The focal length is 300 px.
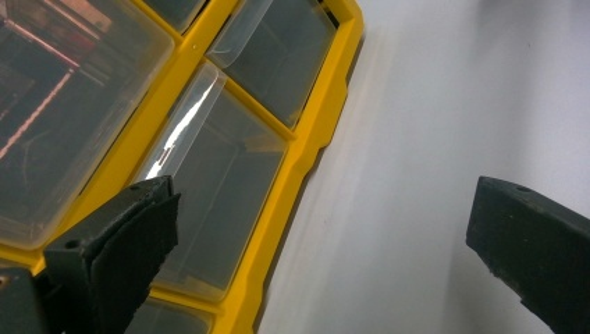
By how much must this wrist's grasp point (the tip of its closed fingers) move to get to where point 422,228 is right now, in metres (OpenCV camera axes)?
(0.056, 0.024, 0.042)

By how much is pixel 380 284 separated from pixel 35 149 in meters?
0.167

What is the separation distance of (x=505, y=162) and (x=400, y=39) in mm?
139

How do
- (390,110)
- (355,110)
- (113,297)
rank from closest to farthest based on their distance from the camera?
(113,297), (390,110), (355,110)

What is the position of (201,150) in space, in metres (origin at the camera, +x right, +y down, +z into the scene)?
(-0.053, -0.009, 0.170)

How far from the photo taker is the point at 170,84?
0.503ft

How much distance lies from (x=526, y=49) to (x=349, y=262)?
0.155 m

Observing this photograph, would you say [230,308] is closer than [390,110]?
Yes

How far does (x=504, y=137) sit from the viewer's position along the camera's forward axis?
0.151m

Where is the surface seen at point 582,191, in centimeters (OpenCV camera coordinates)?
(11.6, 1.0, 12.1)

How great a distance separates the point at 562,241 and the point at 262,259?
0.507ft

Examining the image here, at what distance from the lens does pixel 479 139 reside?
0.159 m

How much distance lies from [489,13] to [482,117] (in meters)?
0.083

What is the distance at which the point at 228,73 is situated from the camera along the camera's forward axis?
18.2cm

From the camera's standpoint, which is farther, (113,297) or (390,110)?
(390,110)

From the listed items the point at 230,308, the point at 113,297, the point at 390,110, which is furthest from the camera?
the point at 390,110

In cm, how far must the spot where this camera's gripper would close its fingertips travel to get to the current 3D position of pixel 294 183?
9.7

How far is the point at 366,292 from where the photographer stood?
158 mm

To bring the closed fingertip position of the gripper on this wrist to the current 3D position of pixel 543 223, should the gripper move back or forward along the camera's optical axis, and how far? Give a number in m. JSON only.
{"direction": "back", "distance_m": 0.046}

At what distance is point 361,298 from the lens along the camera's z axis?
159 mm

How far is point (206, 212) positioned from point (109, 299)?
11.3 centimetres

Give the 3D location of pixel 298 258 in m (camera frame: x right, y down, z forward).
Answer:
(0.002, 0.060, 0.198)

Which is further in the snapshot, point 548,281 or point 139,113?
point 139,113

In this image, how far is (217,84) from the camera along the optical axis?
165 mm

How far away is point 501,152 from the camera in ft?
0.488

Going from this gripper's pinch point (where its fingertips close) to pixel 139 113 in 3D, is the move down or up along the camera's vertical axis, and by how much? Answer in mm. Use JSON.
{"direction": "up", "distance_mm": 33}

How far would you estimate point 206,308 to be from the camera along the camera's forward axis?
0.167 metres
